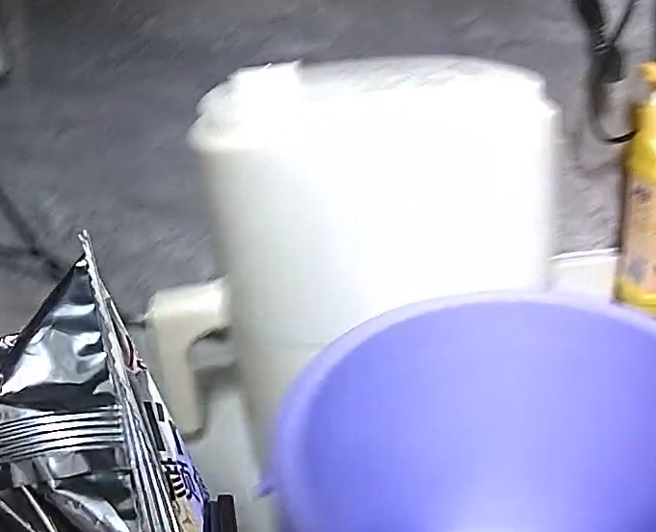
**Question:** Determine the additional camera distance of point <621, 158> over point <383, 181>. Report lengths in meters. A rough figure will do.
**Answer:** Estimated 0.27 metres.

**Question:** Between point <635, 48> and point <156, 332>, which is further from where the shot was taken?
**Answer:** Probably point <635, 48>.

**Question:** Point <621, 158> is how far from point <383, 181> in meters? A rough figure will do.
**Answer:** Roughly 0.39 metres.

**Question:** Say the depth of point <374, 159>. Report lengths in meters. A rough figure will do.
**Answer:** I'd say 0.27 metres.

**Question:** What depth would a depth sensor at the camera report for point <123, 5> in meters? A rough figure will do.
**Answer:** Roughly 0.42 metres from the viewpoint.

**Question:** Need depth of point <168, 361> from the camera. Report lengths in meters. A rough figure will do.
**Answer:** Around 0.39 metres.

**Question:** how far is point <635, 48> from point <156, 332> in real life
Report lengths in meters. A rough figure will do.
**Answer:** That's roughly 0.51 metres.

**Question:** So how far is point <374, 159> from point <123, 5> in meters? A rough figure will do.
**Answer:** Around 0.29 metres, point to point.

